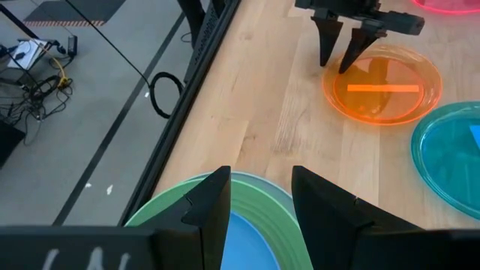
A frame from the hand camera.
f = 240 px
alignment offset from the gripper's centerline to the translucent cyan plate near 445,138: 0.25 m right, then 0.05 m down.
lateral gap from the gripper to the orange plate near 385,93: 0.20 m right.
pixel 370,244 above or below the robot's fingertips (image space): Below.
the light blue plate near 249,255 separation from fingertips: 0.18 m.
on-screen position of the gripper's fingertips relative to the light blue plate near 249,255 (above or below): Above.
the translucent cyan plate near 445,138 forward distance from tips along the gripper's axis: 0.19 m.
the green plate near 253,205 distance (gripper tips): 0.19 m.
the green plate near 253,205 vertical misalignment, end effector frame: 0.12 m down.
